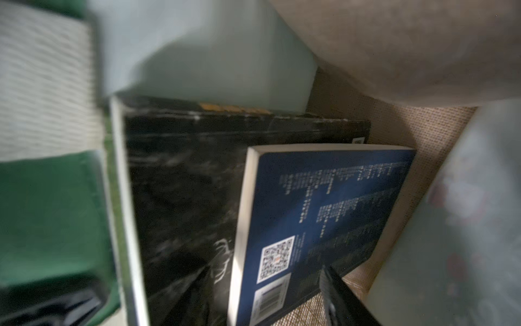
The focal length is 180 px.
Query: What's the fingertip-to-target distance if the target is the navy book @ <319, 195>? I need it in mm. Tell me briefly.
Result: 53 mm in a straight line.
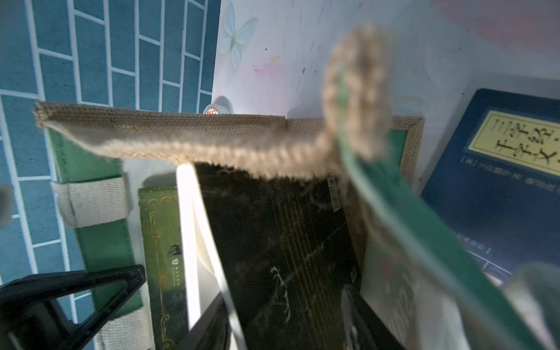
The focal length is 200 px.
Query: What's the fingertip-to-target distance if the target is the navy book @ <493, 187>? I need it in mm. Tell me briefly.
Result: 187 mm in a straight line.
